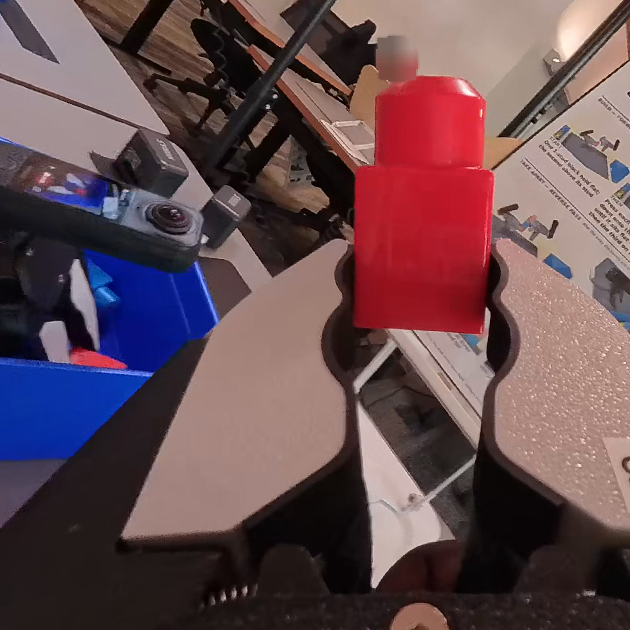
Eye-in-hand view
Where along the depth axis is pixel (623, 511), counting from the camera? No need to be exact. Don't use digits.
six centimetres
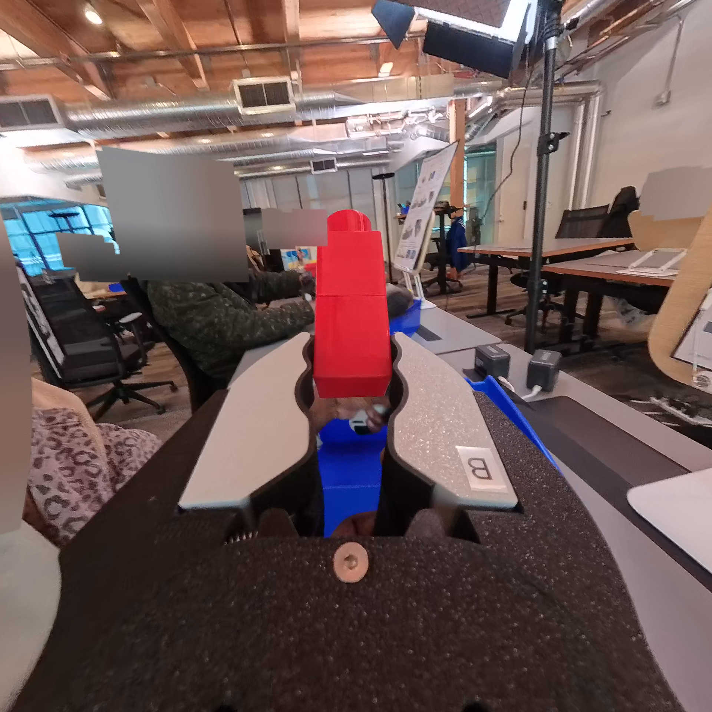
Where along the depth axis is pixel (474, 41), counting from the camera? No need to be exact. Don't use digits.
sixty-nine centimetres
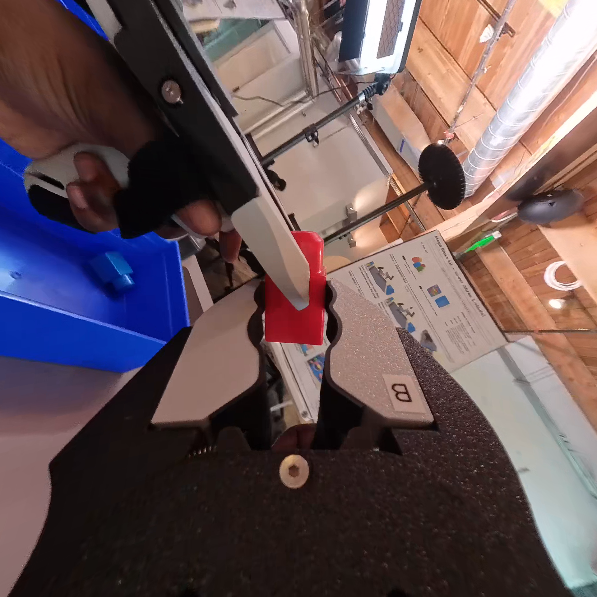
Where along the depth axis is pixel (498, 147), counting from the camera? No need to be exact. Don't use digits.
one hundred ninety-eight centimetres
